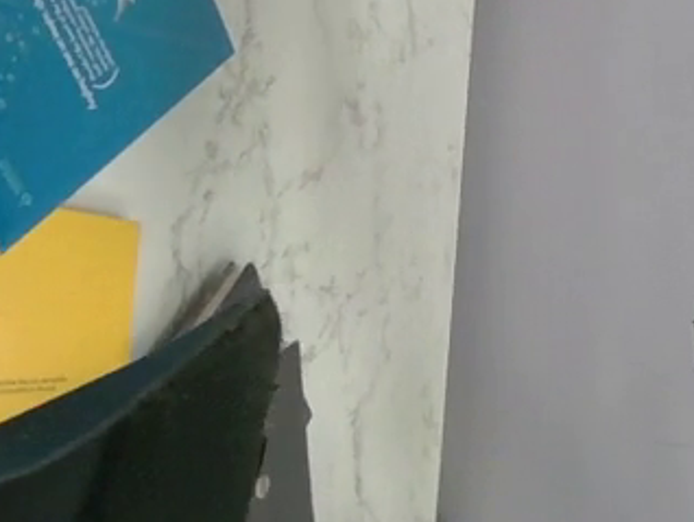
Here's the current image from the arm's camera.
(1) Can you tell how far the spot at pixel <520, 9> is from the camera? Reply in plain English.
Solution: 101.2 cm.
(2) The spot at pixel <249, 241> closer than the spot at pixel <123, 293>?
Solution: Nope.
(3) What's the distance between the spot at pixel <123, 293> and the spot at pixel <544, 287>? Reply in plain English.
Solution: approx 56.1 cm
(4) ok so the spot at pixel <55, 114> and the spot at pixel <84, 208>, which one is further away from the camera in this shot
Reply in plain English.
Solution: Probably the spot at pixel <84, 208>.
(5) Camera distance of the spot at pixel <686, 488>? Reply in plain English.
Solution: Roughly 84.2 cm.
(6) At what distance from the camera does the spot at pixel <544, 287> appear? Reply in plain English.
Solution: It's roughly 94.1 cm from the lens.
